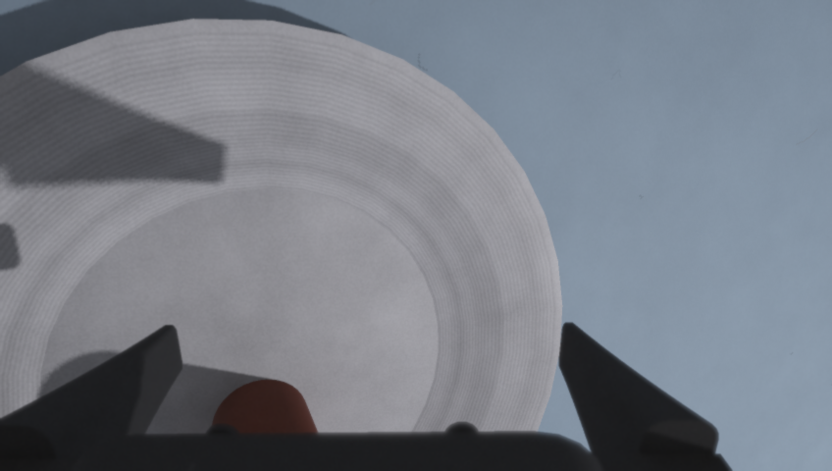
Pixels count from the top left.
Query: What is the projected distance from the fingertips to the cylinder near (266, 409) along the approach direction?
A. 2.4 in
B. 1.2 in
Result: B. 1.2 in
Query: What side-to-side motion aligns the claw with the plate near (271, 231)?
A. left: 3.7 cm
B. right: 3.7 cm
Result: A. left: 3.7 cm
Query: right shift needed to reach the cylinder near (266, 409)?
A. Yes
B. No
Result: B. No
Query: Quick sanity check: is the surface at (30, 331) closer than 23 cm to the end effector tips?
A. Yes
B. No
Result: A. Yes
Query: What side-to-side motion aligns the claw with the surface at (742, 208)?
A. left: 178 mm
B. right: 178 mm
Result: B. right: 178 mm
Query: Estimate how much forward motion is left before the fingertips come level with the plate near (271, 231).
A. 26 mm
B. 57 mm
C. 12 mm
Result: B. 57 mm
